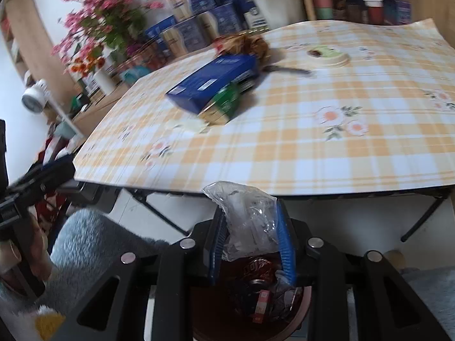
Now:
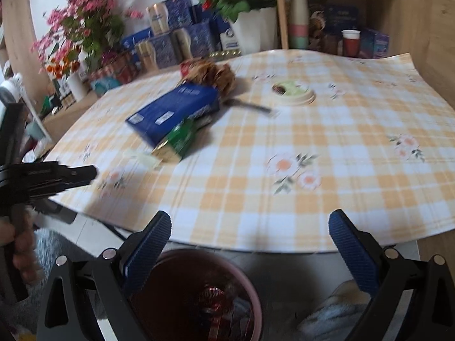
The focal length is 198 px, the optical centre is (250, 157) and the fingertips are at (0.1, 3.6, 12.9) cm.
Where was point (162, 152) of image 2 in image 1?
[209, 114]
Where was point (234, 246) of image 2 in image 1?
[292, 192]
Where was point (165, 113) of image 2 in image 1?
[208, 80]
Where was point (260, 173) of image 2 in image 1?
[309, 124]
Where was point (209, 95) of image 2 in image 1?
[249, 61]
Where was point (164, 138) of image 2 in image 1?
[210, 101]
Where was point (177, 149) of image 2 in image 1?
[224, 109]
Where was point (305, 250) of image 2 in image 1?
[362, 190]
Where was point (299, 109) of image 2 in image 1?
[336, 69]
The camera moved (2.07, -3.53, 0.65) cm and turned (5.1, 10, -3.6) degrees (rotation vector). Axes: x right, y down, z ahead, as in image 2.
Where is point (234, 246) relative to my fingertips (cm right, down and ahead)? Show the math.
Same point in image 1: (292, 192)
Lens distortion: too large to triangulate
Depth by eye ≈ 17.7 cm
Right of the camera ≈ -1.6 cm
Down from the camera ≈ 8.6 cm
Offset = (right, down, depth) − fingertips = (-1.6, 8.6, 17.7) − (0.1, 3.6, 12.9) = (-1.7, 5.0, 4.8) cm
Would closing now pinch that exact spot? no
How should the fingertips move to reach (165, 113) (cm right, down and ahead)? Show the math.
Same point in image 1: (208, 80)
Lens distortion: too large to triangulate
Depth by eye ≈ 30.0 cm
Right of the camera ≈ -14.0 cm
Down from the camera ≈ -7.4 cm
Offset = (right, down, depth) − fingertips = (-14.0, -7.4, 30.0) − (0.1, 3.6, 12.9) = (-14.1, -11.0, 17.1) cm
Would closing now pinch that exact spot? no
